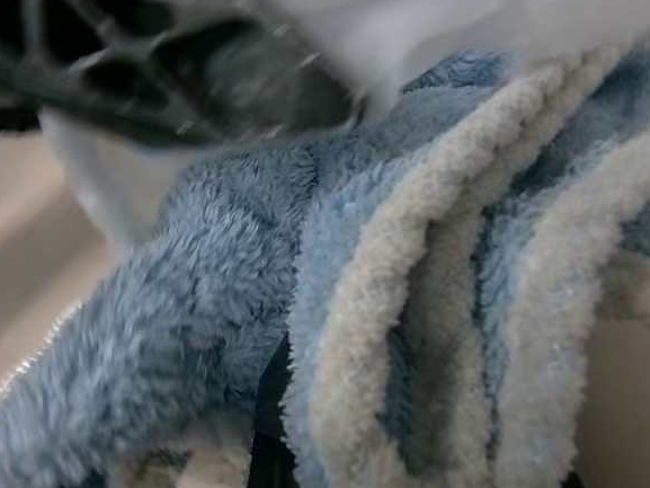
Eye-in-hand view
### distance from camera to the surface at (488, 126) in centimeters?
5.7cm

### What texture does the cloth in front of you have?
Soft, fuzzy pile

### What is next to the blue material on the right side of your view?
Cream-coloured fluffy bands

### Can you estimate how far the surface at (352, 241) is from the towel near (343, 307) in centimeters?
0.9cm

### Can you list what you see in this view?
I see fluffy blue and cream cloth, a dark part with openings at the top left, and something whitish at the top.

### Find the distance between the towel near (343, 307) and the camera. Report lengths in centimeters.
5.6cm

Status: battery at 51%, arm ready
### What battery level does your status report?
The battery is at 51%.

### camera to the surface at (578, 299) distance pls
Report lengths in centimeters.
5.2cm

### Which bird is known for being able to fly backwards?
The hummingbird

